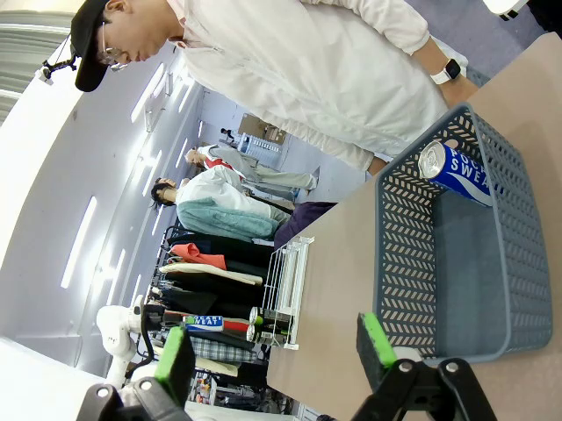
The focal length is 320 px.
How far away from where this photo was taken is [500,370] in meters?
0.339

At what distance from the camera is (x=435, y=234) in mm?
503

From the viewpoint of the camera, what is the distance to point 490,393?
1.109ft

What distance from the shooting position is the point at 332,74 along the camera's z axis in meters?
0.560

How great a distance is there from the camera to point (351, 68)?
0.546m

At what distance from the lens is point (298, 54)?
53.2 centimetres

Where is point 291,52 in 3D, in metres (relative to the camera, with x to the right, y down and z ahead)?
(0.027, -0.307, 0.529)

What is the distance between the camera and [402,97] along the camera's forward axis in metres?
0.573

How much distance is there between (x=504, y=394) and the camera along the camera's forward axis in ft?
1.022

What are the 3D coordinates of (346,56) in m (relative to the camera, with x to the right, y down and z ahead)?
(0.130, -0.304, 0.531)

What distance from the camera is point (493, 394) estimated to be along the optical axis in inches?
13.10
